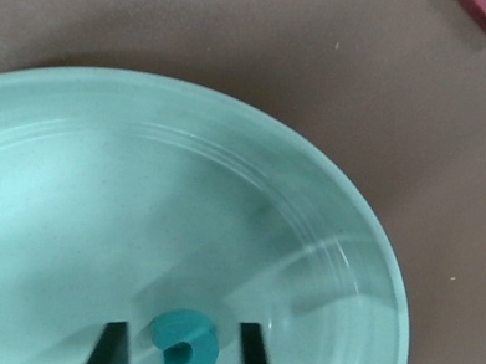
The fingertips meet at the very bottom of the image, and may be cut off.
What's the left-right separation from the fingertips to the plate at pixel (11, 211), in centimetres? 4.9 cm to the left or so.
